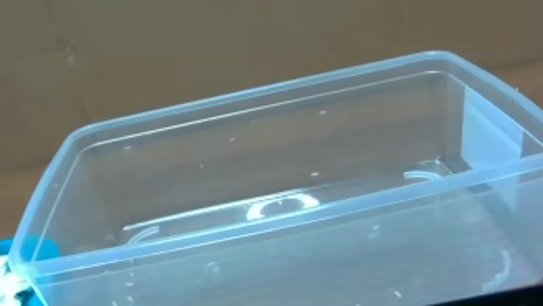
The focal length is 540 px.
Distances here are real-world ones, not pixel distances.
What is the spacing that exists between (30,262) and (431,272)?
226 millimetres

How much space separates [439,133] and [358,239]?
0.202m

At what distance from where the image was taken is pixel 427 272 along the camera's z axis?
1.028 feet

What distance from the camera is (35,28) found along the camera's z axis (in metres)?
0.561

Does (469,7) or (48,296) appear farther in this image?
(469,7)

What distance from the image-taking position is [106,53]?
582 millimetres

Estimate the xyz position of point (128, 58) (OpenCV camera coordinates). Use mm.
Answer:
(-160, -105, 588)

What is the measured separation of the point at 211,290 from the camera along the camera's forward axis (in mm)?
298

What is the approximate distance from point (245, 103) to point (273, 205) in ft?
0.307

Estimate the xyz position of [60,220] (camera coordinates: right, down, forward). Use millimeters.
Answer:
(-142, 46, 356)

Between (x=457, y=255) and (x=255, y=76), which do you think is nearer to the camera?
(x=457, y=255)

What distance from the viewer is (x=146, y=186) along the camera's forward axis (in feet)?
1.486

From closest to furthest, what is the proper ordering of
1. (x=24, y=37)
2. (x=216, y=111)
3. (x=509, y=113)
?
(x=509, y=113) → (x=216, y=111) → (x=24, y=37)

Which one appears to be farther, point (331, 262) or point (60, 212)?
point (60, 212)

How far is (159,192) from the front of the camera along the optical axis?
1.503 ft

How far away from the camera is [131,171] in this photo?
1.461ft

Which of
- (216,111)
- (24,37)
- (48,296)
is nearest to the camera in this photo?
(48,296)

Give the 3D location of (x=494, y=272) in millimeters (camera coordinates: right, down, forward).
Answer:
(130, 70, 323)

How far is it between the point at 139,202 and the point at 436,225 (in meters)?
0.261

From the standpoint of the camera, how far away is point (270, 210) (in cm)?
45.9

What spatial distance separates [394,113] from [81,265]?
0.281 metres

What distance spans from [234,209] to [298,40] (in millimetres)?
226

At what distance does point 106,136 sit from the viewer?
0.429 meters
